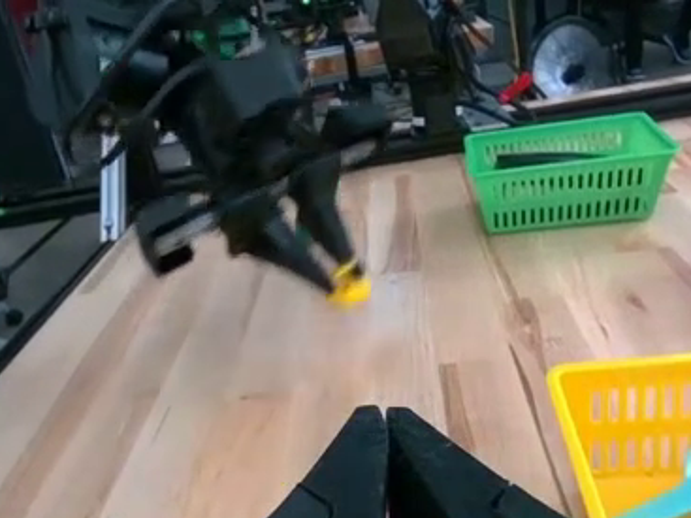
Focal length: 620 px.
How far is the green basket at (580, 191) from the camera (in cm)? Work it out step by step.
Actual size ≈ 13.7 cm
Opposite edges: (476, 185), (668, 162)
Size in pixels = √((668 - 476)² + (185 - 162)²) = 193 px
Depth = focal length × actual size / size in pixels = 620 × 13.7 / 193 = 44.0 cm
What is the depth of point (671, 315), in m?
0.36
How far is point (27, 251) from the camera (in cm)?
290.8
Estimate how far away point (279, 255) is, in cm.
37.3
